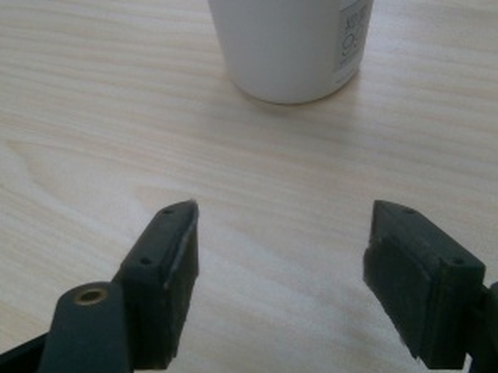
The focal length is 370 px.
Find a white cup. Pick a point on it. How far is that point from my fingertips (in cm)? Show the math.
Where the fingertips would meet: pixel (279, 225), depth ≈ 11.2 cm
White cup: pixel (292, 41), depth ≈ 14.8 cm
Forward = object depth - fingertip depth = 14.8 - 11.2 = 3.6 cm
Right of the fingertips ≈ 0.8 cm
Down from the fingertips ≈ -7.2 cm
Distance = sqrt(forward^2 + right^2 + down^2) = sqrt(3.6^2 + 0.8^2 + (-7.2)^2) = 8.1 cm
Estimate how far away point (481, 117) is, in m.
0.17
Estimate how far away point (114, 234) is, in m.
0.16
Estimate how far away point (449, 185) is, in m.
0.15
